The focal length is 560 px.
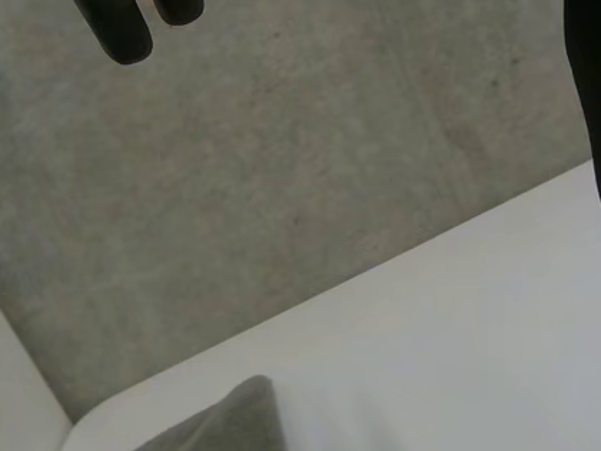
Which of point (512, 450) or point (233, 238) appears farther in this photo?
point (233, 238)

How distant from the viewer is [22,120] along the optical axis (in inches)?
25.89

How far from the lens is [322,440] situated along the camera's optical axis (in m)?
0.445

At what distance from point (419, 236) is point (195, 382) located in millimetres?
330

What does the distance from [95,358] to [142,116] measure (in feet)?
1.006

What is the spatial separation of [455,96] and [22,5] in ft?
1.709

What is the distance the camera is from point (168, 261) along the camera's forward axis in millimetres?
711

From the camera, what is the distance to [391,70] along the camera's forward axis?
0.687m

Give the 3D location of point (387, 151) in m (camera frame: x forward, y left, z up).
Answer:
(0.709, -0.111, 0.096)

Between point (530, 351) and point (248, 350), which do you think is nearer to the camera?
point (530, 351)

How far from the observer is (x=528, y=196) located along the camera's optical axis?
27.97 inches

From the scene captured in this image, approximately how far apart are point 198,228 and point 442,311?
321 mm

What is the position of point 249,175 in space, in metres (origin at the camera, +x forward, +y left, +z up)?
(0.698, 0.061, 0.063)

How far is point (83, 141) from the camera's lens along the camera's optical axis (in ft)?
2.196

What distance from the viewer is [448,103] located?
70.4cm

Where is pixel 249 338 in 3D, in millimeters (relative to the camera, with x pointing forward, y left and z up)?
(707, 61, -138)

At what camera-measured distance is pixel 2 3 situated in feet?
2.060

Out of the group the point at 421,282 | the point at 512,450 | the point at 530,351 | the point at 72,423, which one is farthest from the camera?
the point at 72,423

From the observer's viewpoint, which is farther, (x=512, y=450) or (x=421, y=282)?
(x=421, y=282)

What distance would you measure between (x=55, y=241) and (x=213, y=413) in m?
0.321

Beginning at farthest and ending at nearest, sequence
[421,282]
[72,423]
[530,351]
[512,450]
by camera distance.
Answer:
[72,423] → [421,282] → [530,351] → [512,450]

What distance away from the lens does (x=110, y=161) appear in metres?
0.678

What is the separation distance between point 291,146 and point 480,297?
0.297 m
